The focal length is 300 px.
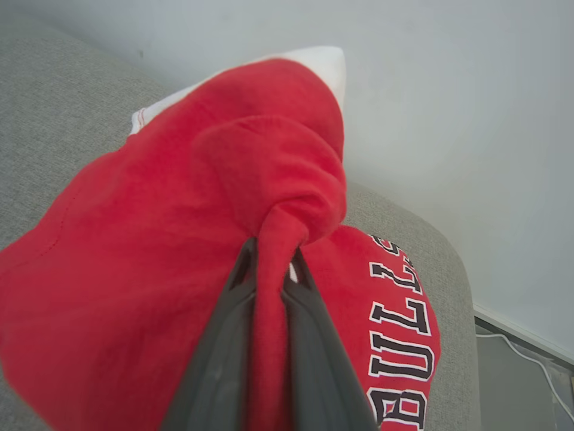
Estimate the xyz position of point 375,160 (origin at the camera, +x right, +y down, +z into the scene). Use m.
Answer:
(0.136, -0.084, 0.452)

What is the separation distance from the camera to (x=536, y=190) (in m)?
0.411

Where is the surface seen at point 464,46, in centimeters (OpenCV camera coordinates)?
(18.4, -17.5, 30.1)

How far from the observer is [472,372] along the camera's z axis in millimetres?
343

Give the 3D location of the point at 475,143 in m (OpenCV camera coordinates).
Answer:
(0.250, -0.095, 0.389)

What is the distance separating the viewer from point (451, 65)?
32.1cm

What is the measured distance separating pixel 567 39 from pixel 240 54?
13.51 inches

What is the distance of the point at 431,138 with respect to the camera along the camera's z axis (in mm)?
401

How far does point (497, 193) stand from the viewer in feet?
1.445

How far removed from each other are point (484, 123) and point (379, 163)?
5.57 inches

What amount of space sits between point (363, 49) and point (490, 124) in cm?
18.4

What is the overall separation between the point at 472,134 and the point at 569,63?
0.116m

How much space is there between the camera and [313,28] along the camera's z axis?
0.320 m

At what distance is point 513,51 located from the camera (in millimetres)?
292

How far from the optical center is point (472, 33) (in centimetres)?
28.9

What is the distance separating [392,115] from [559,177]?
237 mm

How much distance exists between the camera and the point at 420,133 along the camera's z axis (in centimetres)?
40.0

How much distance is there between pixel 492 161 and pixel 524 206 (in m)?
0.102

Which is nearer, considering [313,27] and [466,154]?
[313,27]
